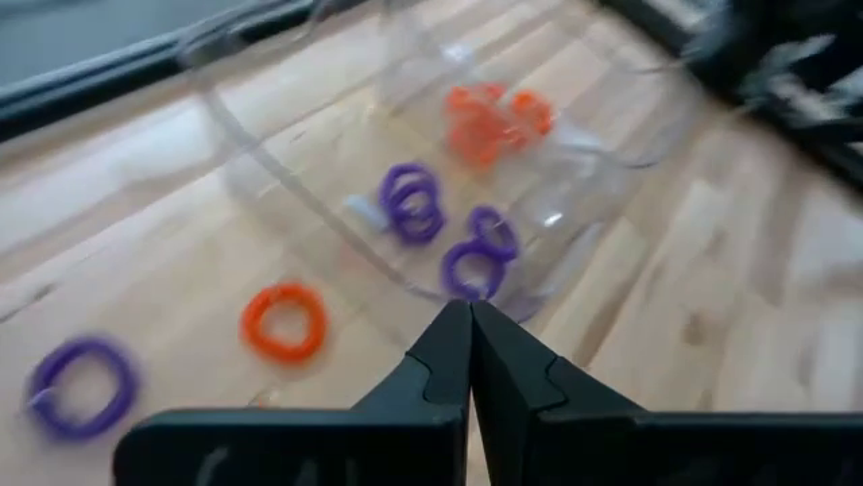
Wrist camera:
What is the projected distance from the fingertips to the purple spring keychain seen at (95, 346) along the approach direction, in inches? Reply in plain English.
The forward distance from the fingertips along the approach axis to the purple spring keychain seen at (95, 346) is 5.0 inches.
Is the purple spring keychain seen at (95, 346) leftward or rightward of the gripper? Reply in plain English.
In the photo, the purple spring keychain seen at (95, 346) is found to the left of the gripper.
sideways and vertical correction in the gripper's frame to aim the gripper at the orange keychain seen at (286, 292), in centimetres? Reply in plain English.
The alignment correction needed for the orange keychain seen at (286, 292) in the gripper frame is 11.6 centimetres to the left and 7.9 centimetres down.
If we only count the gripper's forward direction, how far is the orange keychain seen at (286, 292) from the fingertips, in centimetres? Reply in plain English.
The approach-axis offset between the TCP and the orange keychain seen at (286, 292) is 18.1 centimetres.
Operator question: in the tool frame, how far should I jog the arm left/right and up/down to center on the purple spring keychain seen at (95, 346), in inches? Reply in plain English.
The in-plane displacement from the gripper axis to the purple spring keychain seen at (95, 346) amounts to 8.5 inches to the left and 3.5 inches down.
